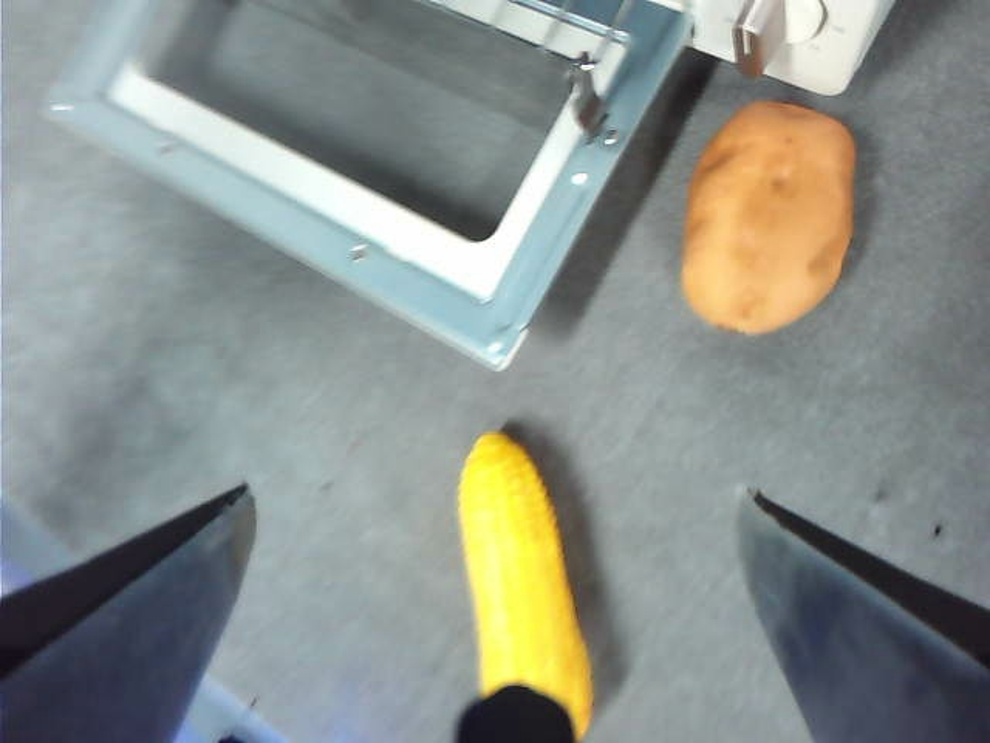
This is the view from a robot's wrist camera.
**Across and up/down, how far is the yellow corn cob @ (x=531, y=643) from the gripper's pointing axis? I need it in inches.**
0.4 in to the right, then 5.3 in down.

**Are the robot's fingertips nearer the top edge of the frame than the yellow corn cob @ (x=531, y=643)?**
Yes.

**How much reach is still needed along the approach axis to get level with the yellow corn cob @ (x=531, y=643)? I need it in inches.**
~4.3 in.

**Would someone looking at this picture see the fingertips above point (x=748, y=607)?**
Yes.

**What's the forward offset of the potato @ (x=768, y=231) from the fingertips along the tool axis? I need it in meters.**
~0.142 m.

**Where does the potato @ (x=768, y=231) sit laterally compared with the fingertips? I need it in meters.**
0.096 m to the right.

